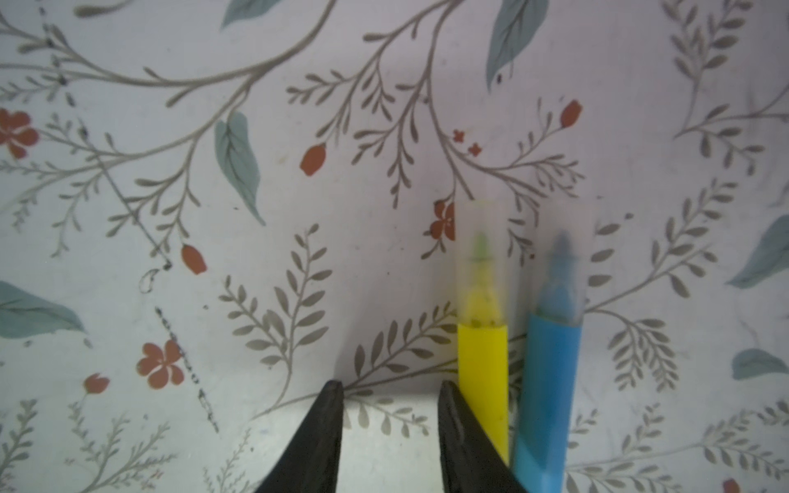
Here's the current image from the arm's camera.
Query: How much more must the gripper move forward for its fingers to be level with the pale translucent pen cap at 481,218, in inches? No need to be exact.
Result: about 1 inch
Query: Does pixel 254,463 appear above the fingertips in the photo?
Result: no
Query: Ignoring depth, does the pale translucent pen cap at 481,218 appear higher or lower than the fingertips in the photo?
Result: higher
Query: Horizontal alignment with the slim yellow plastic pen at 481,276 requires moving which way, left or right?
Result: right
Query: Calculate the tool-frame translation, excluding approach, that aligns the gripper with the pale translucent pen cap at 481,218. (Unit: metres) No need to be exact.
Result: right 0.03 metres, up 0.05 metres
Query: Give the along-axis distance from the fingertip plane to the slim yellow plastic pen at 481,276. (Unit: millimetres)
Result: about 17 millimetres
